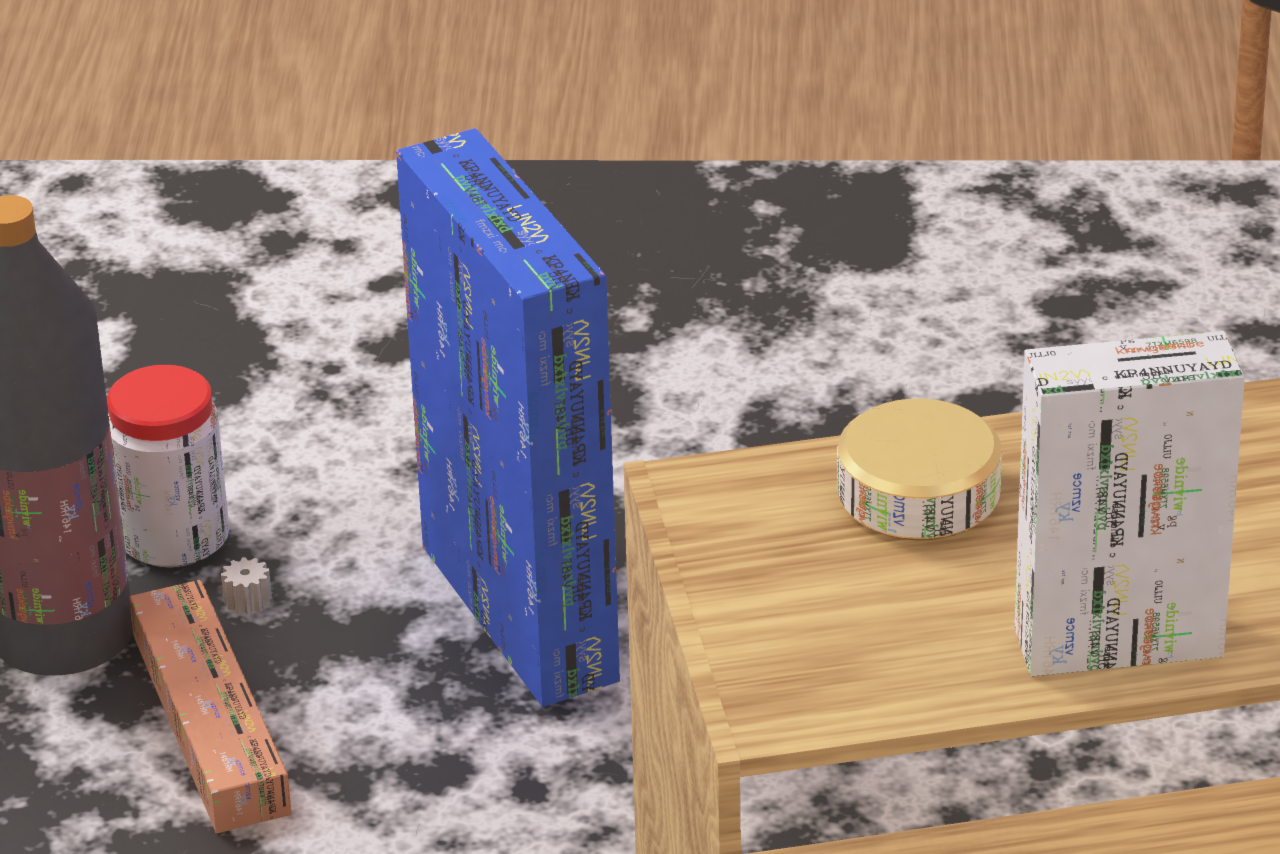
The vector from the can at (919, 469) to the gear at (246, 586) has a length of 0.59 metres.
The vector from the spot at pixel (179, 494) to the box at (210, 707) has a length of 0.18 metres.
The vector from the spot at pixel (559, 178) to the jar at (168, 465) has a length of 0.51 metres.
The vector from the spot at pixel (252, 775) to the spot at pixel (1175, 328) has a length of 0.76 metres.
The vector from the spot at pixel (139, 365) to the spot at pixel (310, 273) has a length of 0.15 metres.
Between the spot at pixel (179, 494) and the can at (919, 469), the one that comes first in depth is the can at (919, 469).
